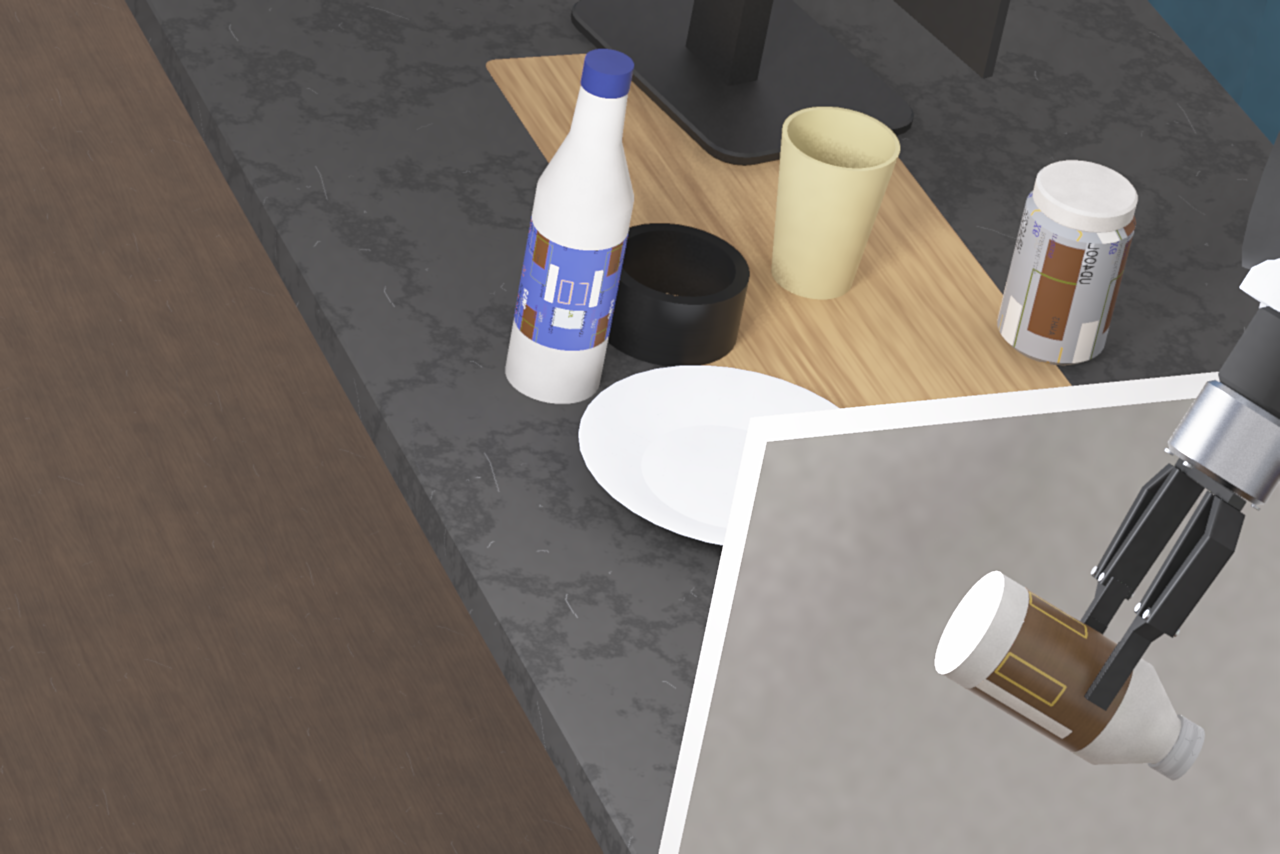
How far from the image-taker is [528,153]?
3.204 metres

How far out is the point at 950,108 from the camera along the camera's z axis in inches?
131.66

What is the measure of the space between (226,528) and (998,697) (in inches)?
74.12

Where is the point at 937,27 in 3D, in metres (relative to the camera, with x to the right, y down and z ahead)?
(0.195, -0.263, 3.124)

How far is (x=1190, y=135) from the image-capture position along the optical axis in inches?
132.57

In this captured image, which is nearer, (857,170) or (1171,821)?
(1171,821)

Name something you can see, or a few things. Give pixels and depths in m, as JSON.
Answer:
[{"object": "cup", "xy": [828, 197], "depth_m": 3.057}]

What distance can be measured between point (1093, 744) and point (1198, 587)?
101 millimetres

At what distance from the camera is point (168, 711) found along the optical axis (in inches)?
153.55

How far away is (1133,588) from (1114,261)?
28.06 inches

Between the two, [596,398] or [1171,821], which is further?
[596,398]

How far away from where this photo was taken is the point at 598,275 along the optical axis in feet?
9.565

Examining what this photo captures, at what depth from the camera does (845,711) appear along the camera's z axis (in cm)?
251.8

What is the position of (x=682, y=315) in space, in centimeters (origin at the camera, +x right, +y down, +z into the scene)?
(2.7, -7.0, 299.7)

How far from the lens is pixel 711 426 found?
296.4 cm

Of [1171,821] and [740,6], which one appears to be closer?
[1171,821]

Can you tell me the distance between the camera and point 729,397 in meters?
2.979

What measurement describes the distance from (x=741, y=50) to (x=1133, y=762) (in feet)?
3.458
